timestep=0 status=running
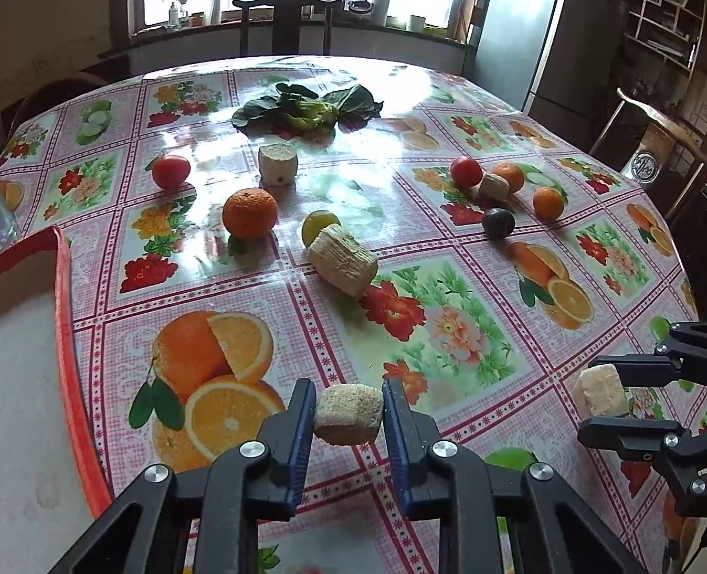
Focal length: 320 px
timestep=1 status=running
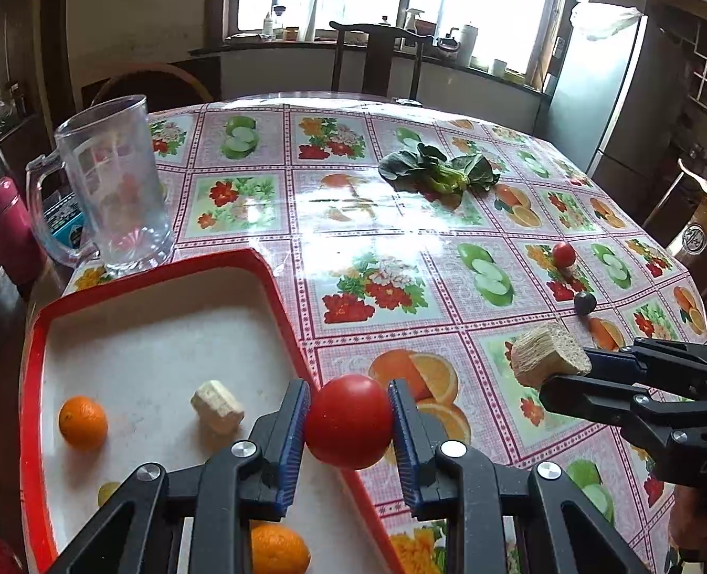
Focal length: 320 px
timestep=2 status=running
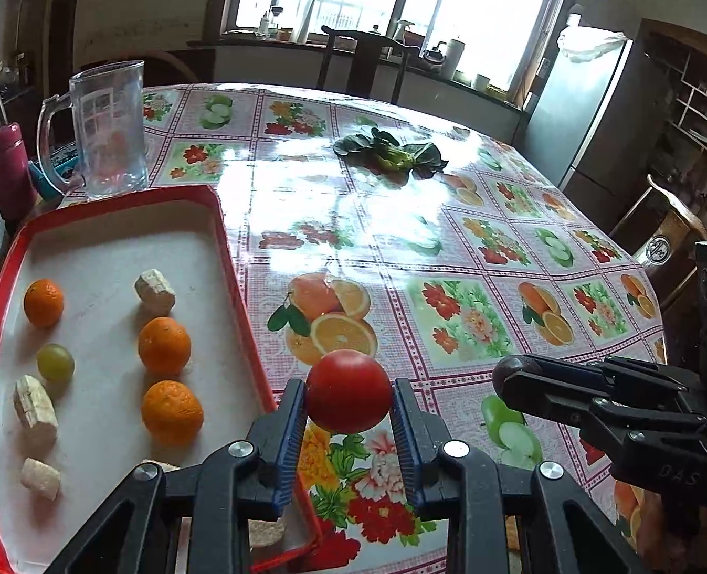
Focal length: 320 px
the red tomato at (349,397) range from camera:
10.4 cm
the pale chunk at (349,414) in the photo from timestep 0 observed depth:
10.4 cm
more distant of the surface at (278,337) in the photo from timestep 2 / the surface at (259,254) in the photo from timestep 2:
the surface at (259,254) in the photo from timestep 2
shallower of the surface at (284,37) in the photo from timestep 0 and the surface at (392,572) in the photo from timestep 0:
the surface at (392,572) in the photo from timestep 0
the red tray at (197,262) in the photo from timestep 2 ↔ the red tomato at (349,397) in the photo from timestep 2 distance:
19.8 cm
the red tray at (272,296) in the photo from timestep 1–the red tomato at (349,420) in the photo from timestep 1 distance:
14.5 cm
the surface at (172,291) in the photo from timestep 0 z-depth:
17.2 cm
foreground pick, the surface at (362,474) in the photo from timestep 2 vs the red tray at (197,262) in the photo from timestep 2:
the surface at (362,474) in the photo from timestep 2
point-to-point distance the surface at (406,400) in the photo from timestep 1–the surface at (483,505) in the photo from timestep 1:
5.0 cm
